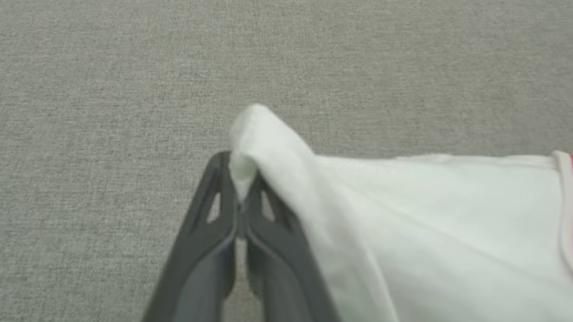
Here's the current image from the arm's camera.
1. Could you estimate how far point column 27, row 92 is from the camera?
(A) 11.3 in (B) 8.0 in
B
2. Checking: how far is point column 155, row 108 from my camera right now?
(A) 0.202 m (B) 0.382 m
A
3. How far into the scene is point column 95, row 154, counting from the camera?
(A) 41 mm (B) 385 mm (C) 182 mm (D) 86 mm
C
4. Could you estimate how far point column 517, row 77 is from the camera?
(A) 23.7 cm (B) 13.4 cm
A
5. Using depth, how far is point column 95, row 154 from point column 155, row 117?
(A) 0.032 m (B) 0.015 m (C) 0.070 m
A
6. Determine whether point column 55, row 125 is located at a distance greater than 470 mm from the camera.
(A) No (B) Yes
A
